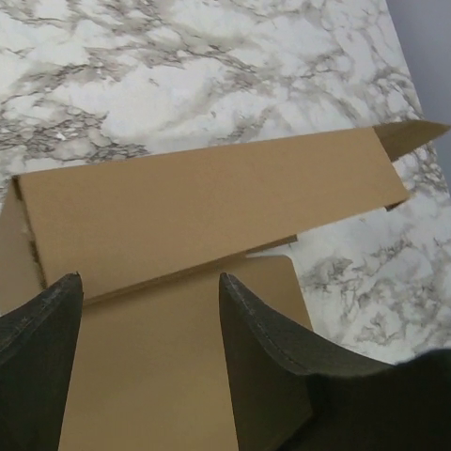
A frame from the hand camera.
Which way does the box at (149, 223) need to move, left or right, to be horizontally centred in the photo?
[a] right [b] left
Answer: [a]
Is a 0.03 metres forward movement of the gripper going to undershoot the box at (149, 223) with the fingertips?
[a] Yes [b] No
Answer: [a]
